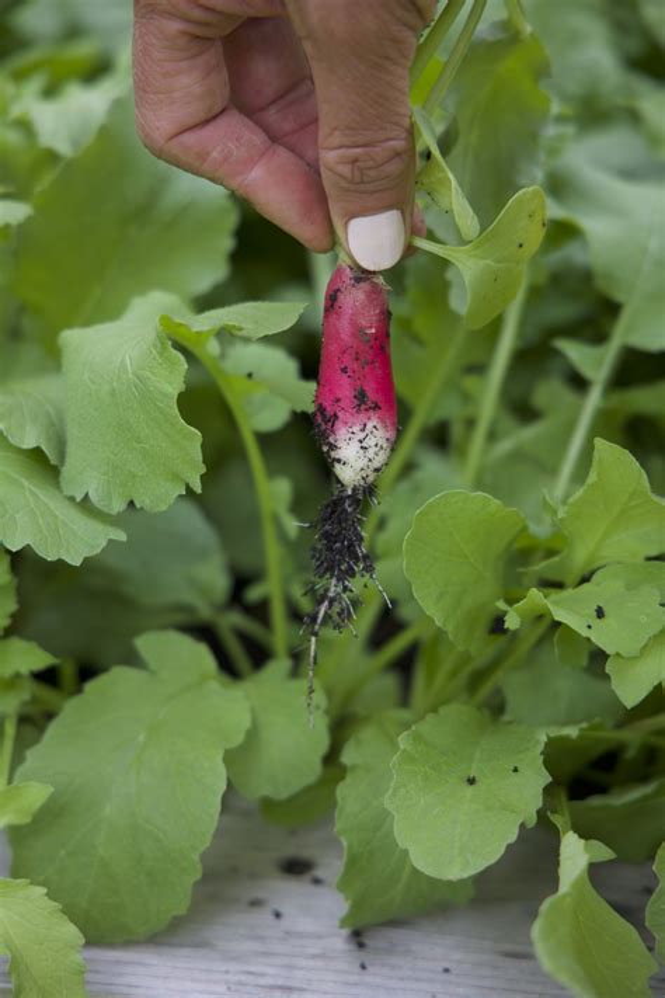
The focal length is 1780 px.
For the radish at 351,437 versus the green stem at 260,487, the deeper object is the green stem.
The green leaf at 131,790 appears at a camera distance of forty-two centimetres.
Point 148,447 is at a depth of forty centimetres.
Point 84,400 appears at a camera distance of forty-one centimetres.
